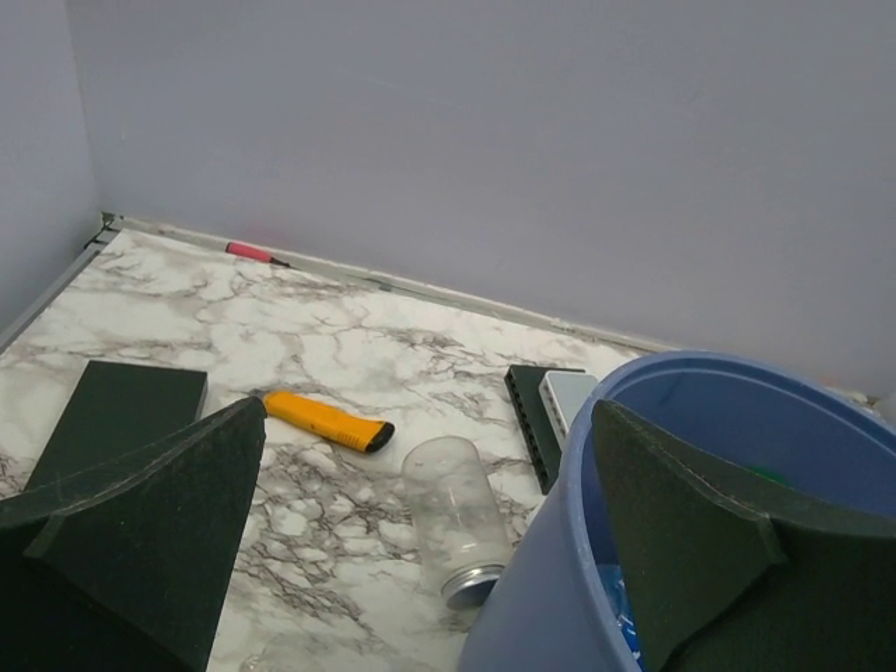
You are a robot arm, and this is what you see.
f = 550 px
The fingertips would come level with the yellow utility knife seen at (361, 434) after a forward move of 7.1 in.
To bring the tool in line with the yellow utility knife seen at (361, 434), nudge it left.
